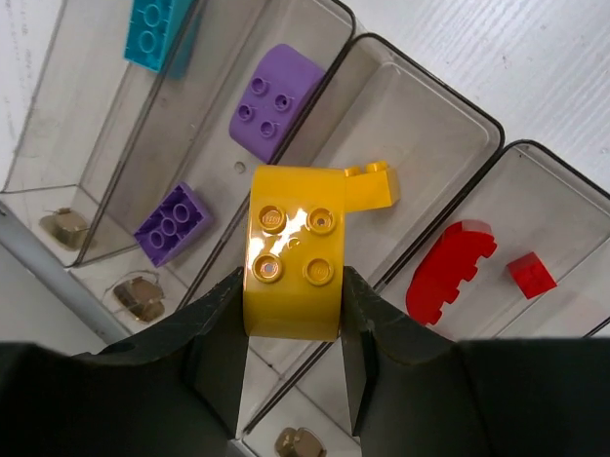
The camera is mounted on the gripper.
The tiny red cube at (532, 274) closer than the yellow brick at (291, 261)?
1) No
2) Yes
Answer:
1) No
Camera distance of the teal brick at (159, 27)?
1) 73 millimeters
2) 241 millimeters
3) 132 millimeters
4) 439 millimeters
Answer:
2) 241 millimeters
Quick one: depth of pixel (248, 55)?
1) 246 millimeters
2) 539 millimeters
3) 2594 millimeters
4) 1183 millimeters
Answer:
1) 246 millimeters
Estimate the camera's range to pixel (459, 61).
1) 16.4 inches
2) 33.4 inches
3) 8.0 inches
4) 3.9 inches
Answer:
3) 8.0 inches
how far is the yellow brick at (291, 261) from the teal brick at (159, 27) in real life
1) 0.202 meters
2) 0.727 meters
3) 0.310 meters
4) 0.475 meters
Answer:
1) 0.202 meters
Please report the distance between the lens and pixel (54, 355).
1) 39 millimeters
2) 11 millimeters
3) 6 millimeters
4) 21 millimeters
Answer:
1) 39 millimeters
